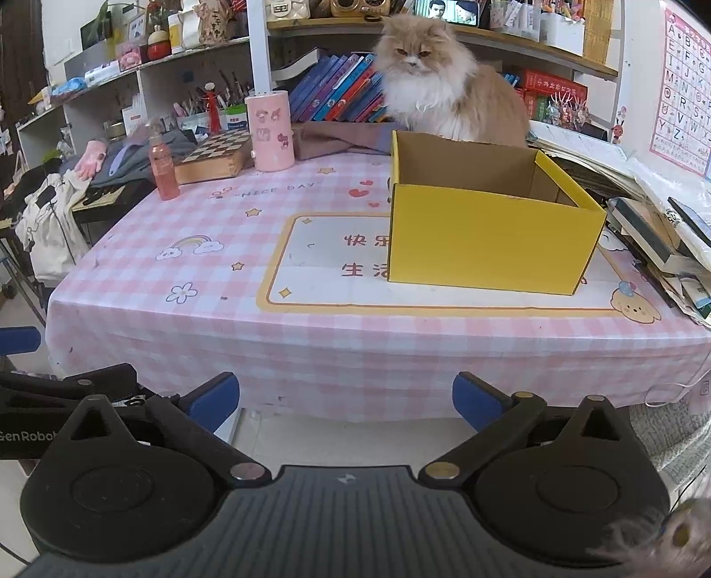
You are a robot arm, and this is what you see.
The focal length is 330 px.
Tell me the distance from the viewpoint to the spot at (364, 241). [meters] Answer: 0.43 meters
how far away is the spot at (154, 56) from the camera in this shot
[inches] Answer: 25 inches
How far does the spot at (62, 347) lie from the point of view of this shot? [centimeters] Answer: 41 centimeters
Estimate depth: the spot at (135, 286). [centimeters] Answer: 37 centimeters
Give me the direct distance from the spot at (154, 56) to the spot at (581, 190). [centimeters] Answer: 103 centimeters
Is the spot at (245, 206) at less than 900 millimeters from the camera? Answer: Yes
